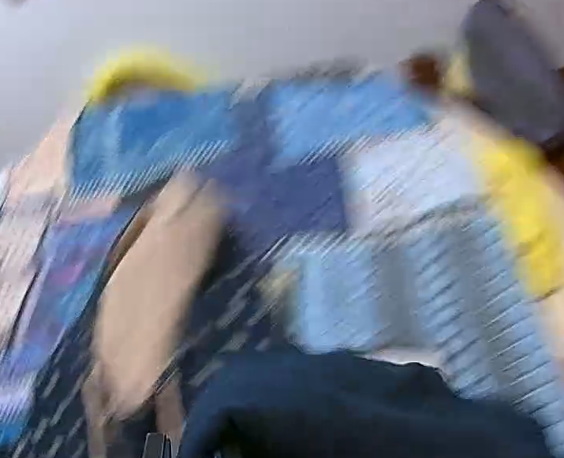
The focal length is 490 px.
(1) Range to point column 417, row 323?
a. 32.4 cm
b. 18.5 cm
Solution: a.
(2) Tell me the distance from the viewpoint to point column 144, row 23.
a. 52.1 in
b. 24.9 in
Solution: a.
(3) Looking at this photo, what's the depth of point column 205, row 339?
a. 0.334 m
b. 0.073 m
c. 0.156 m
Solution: a.
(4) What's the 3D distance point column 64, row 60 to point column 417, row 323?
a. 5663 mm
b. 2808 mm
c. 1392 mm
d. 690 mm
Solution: c.
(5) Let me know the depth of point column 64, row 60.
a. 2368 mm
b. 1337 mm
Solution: b.
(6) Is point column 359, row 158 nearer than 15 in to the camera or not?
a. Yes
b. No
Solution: b.
